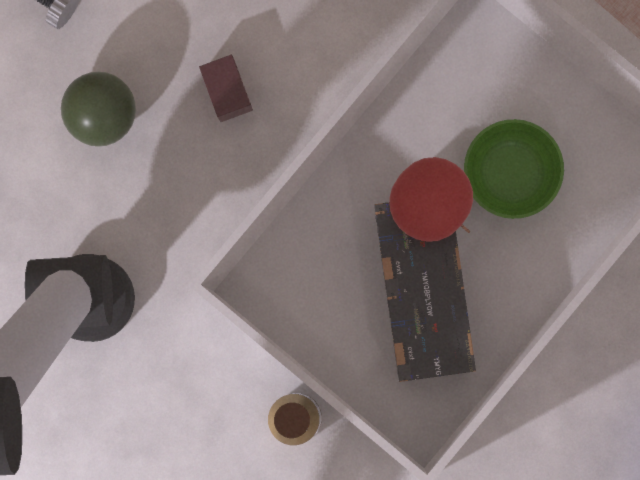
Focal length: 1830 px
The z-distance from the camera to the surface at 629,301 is 1.64m.
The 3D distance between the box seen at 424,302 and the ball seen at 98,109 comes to 0.33m.
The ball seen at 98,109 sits 1.60m from the camera.
